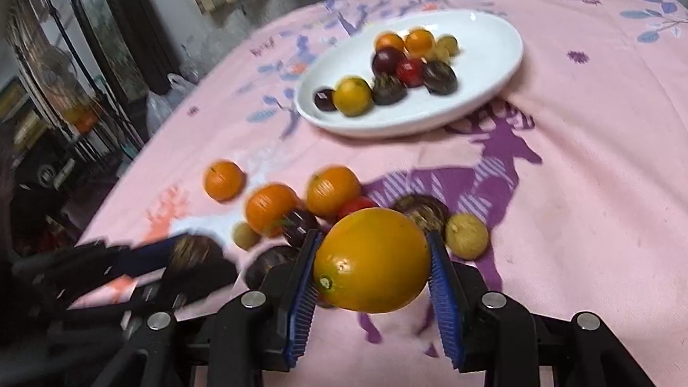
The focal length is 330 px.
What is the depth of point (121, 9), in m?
1.07
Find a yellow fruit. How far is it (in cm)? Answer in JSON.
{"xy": [353, 96], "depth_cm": 30.7}
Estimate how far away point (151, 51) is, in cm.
127.7
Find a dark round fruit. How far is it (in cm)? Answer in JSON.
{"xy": [439, 77], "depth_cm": 29.6}
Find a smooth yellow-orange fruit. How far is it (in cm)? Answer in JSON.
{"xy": [374, 258], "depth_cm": 9.2}
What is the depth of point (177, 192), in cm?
34.5
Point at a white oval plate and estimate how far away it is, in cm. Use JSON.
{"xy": [488, 58], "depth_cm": 33.1}
